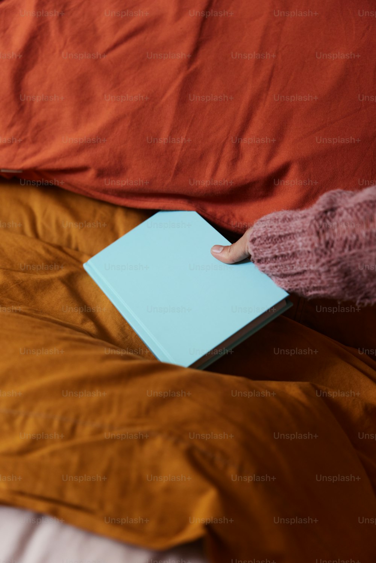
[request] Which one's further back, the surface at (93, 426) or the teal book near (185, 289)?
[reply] teal book near (185, 289)
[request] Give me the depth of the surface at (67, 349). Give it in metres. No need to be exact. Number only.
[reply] 0.56
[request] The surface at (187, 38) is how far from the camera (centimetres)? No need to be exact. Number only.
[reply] 73
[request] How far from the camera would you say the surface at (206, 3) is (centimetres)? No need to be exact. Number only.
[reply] 75
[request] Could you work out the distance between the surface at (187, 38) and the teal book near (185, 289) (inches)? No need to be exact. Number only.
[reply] 12
